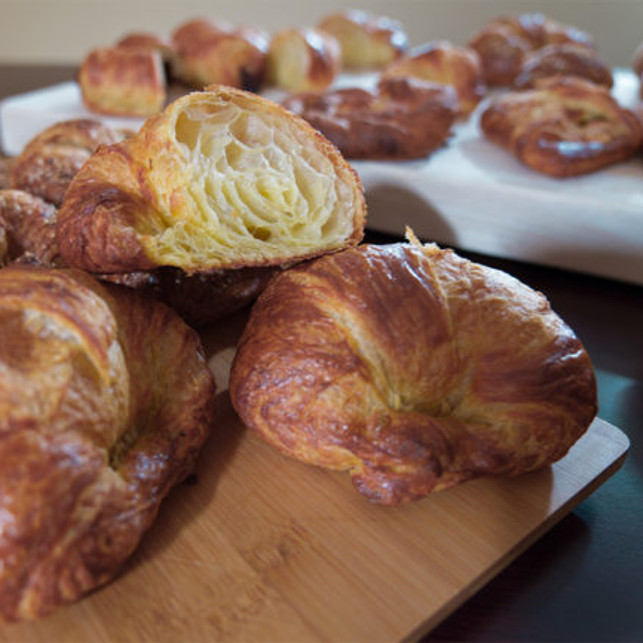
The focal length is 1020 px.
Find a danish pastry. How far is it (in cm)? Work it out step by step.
Position in the image: (412, 371)
Endpoints: (236, 351), (593, 392)
Size in the image = sqrt((593 - 236)^2 + (392 - 351)^2) = 359 px
True size ≈ 12.5 cm
Distance from the camera = focal length * true size / size in the image = 1020 * 12.5 / 359 = 35.5 cm
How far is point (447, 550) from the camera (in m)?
0.337
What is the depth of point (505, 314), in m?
0.363
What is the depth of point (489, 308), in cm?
36.5
